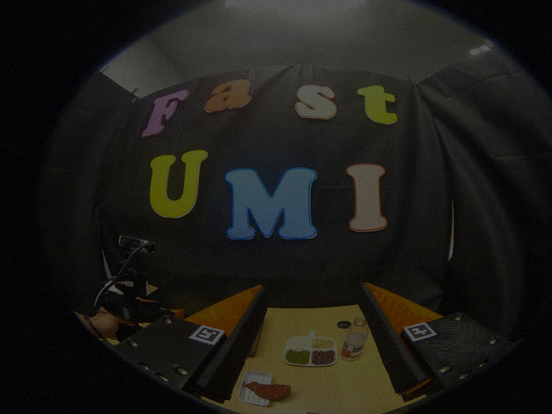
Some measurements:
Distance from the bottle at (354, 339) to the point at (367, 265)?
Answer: Looks like 14.6in.
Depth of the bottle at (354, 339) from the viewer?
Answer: It's about 11.6in away.
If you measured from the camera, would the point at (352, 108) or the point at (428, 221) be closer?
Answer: The point at (428, 221) is closest.
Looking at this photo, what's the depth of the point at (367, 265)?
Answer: Looks like 23.8in.
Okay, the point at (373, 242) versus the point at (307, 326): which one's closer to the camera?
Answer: the point at (307, 326)
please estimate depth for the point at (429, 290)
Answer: 19.4in.
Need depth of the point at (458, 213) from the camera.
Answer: It's about 17.7in away.
